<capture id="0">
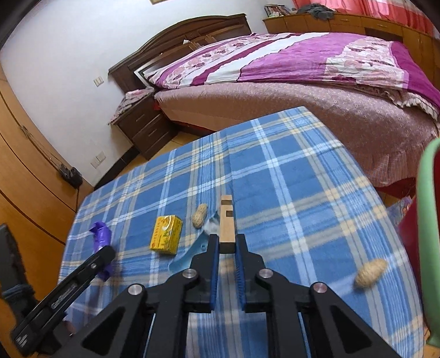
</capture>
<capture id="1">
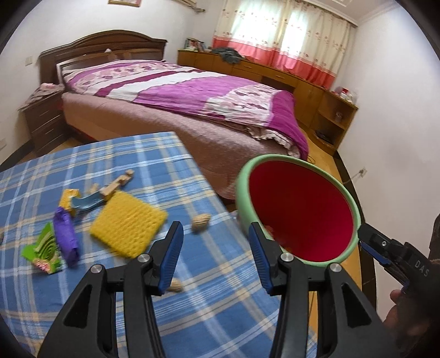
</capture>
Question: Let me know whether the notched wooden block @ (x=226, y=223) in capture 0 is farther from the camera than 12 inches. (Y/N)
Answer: N

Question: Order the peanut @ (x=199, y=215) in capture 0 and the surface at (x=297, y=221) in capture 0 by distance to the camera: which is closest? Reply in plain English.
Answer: Between the peanut @ (x=199, y=215) in capture 0 and the surface at (x=297, y=221) in capture 0, the one more in the foreground is the surface at (x=297, y=221) in capture 0.

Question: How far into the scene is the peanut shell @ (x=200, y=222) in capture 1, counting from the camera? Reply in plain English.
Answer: The distance between the lens and the peanut shell @ (x=200, y=222) in capture 1 is 8.2 inches.

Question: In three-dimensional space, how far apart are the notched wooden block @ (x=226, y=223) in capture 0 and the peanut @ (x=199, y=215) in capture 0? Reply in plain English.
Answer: The distance from the notched wooden block @ (x=226, y=223) in capture 0 to the peanut @ (x=199, y=215) in capture 0 is 2.6 inches.

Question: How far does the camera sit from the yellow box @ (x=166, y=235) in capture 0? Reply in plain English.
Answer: In camera coordinates, the yellow box @ (x=166, y=235) in capture 0 has a depth of 6.8 inches.

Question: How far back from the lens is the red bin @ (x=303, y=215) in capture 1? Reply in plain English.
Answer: The range from the camera to the red bin @ (x=303, y=215) in capture 1 is 15.4 inches.

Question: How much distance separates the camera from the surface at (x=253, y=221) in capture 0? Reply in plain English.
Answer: The surface at (x=253, y=221) in capture 0 appears at a camera distance of 6.5 inches.

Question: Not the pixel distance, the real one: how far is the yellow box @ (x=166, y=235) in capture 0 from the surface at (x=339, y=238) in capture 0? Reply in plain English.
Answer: The yellow box @ (x=166, y=235) in capture 0 and the surface at (x=339, y=238) in capture 0 sit about 6.5 inches from each other.

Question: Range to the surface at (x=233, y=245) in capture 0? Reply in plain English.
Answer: The surface at (x=233, y=245) in capture 0 sits 4.2 inches from the camera.

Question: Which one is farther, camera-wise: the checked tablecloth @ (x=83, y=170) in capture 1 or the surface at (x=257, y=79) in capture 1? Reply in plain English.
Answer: Checking the checked tablecloth @ (x=83, y=170) in capture 1 against the surface at (x=257, y=79) in capture 1, the farther from the camera turns out to be the surface at (x=257, y=79) in capture 1.

